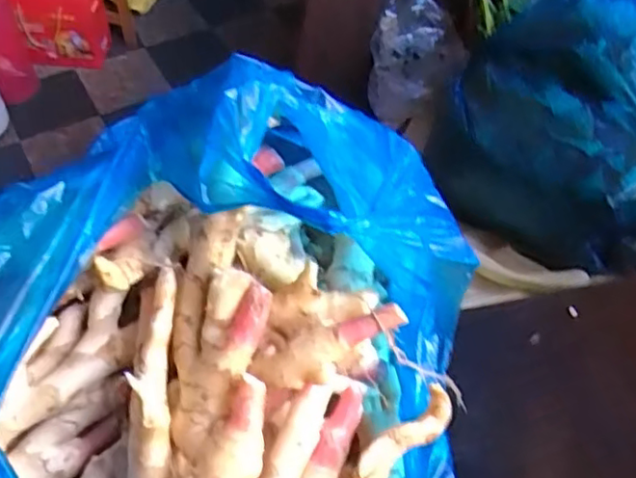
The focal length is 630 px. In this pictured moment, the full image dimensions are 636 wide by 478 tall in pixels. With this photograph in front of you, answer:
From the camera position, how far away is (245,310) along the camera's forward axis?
0.349m

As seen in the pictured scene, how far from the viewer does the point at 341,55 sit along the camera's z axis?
1599 mm

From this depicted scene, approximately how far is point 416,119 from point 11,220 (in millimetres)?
1014

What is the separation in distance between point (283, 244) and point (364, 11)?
1.247 m

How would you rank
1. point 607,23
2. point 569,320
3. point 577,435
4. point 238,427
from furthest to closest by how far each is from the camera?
point 607,23 → point 569,320 → point 577,435 → point 238,427

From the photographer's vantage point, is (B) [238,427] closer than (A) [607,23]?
Yes

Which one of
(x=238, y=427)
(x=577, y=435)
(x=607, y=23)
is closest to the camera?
(x=238, y=427)

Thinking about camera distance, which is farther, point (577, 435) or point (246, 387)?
point (577, 435)

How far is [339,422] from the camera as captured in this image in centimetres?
36.0

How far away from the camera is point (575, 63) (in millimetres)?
709

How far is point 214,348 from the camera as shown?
0.355 meters

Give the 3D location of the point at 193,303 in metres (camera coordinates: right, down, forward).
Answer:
(-0.073, 0.037, 0.368)

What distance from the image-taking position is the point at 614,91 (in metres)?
0.685

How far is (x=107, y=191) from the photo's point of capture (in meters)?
0.350

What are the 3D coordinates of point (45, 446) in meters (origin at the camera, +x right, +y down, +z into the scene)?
(-0.163, 0.124, 0.380)

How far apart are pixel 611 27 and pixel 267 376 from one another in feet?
1.936

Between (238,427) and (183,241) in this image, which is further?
(183,241)

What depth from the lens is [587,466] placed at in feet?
1.161

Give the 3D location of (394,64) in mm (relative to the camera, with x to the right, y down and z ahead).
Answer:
(157, -359, 1291)

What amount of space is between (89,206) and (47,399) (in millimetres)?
121

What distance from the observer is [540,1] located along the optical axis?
804 millimetres

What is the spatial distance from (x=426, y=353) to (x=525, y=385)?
71 millimetres

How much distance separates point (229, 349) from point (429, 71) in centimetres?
108.8
